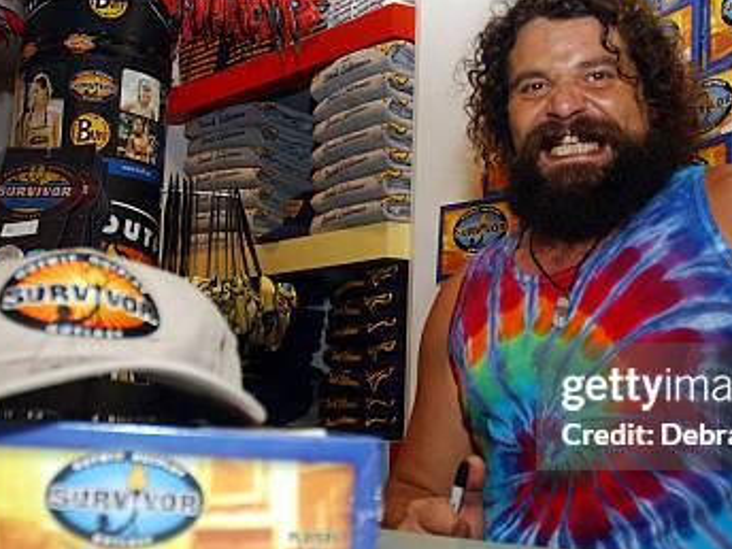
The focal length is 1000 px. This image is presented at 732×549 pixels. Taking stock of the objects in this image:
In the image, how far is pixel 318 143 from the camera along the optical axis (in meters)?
2.94

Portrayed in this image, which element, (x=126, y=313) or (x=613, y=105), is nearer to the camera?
(x=126, y=313)

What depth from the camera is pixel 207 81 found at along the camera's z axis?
3.10m

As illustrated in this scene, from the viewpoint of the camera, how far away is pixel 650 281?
1562 mm

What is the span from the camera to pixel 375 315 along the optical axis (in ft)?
8.25

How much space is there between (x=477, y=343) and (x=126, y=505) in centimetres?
121

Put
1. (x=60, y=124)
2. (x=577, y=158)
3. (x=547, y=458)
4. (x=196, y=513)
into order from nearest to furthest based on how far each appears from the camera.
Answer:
1. (x=196, y=513)
2. (x=547, y=458)
3. (x=577, y=158)
4. (x=60, y=124)

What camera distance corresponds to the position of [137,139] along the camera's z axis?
247 cm

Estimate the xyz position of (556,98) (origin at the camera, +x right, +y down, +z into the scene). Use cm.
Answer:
(36, -33, 187)

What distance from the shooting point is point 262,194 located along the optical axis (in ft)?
10.0

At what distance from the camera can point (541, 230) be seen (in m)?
1.81

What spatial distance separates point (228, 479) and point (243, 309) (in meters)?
1.75

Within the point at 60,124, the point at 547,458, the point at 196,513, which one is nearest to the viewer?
the point at 196,513

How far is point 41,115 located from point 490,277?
126cm

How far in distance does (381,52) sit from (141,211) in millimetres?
734

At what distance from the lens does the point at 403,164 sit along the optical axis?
8.32 ft

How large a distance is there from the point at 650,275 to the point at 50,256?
1143 mm

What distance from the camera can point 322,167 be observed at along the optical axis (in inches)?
110

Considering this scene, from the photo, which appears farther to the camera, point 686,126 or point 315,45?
point 315,45

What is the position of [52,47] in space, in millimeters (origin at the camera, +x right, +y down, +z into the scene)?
(-764, -554, 2484)

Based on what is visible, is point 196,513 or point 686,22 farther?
point 686,22

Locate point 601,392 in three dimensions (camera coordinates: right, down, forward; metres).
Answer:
(0.37, 0.18, 1.55)

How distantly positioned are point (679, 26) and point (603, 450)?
1.00 meters
